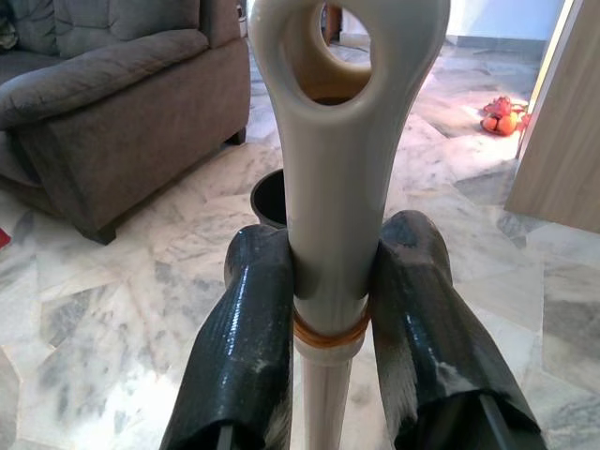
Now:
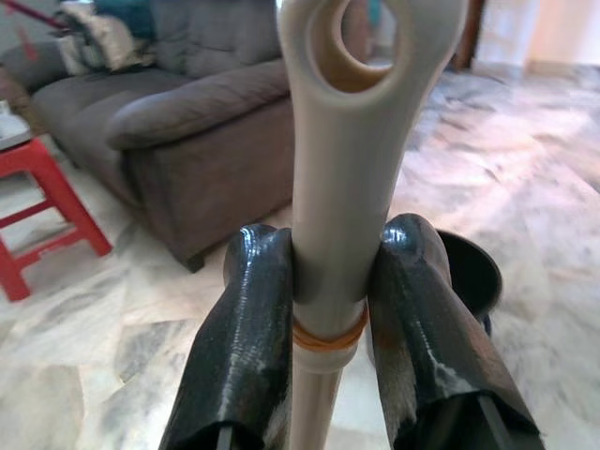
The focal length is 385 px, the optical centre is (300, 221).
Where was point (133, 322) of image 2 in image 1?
[52, 297]
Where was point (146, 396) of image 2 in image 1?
[82, 351]
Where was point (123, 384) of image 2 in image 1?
[55, 349]
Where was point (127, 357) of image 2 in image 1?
[53, 327]
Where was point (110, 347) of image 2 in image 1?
[32, 322]
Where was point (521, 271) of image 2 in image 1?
[388, 196]
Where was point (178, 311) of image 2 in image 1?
[97, 279]
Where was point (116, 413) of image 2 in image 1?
[54, 372]
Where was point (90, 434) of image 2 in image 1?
[30, 395]
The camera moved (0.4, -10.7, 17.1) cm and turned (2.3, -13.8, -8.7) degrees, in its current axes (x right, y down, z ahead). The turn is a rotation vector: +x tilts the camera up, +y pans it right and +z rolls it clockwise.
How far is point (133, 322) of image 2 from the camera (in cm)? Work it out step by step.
Match in image 1: (52, 297)
Lens distortion: small
With the camera's turn undone = (52, 297) rotated by (-2.3, 13.8, 8.7) degrees = (158, 276)
Shift in y = 276 - 322 = -46 px
Pixels from centre = 276 - 221 = 55 px
Depth = (focal length * move down - pixels from centre * move ahead) / shift = (385 * (-10.7) - 55 * 17.1) / (-46) = (-4119.5 - 940.5) / (-46) = -5060 / (-46) = 110.0 cm
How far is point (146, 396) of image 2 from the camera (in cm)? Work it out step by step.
Match in image 1: (82, 351)
Lens distortion: small
With the camera's turn undone = (82, 351) rotated by (-2.3, 13.8, 8.7) degrees = (174, 329)
Shift in y = 329 - 396 = -67 px
Pixels from centre = 329 - 221 = 108 px
Depth = (focal length * move down - pixels from centre * move ahead) / shift = (385 * (-10.7) - 108 * 17.1) / (-67) = (-4119.5 - 1846.8) / (-67) = -5966.3 / (-67) = 89.0 cm
